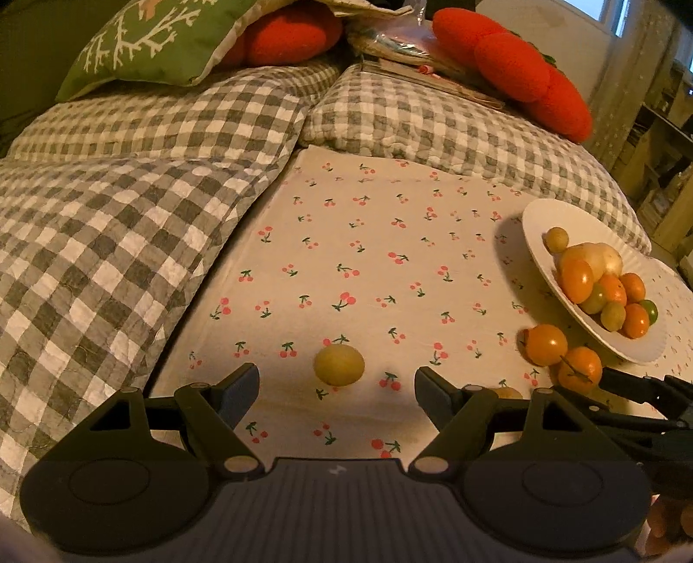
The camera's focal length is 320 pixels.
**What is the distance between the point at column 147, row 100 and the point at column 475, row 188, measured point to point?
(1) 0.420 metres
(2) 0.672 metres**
(1) 0.420 metres

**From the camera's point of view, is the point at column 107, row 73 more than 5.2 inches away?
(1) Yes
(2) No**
(1) Yes

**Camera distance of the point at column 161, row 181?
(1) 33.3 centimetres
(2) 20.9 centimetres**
(2) 20.9 centimetres

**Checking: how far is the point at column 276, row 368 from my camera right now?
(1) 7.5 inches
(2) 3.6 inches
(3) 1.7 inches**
(1) 7.5 inches

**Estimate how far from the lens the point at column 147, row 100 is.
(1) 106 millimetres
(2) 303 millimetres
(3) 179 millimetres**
(2) 303 millimetres

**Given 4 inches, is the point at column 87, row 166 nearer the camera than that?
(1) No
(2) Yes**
(1) No

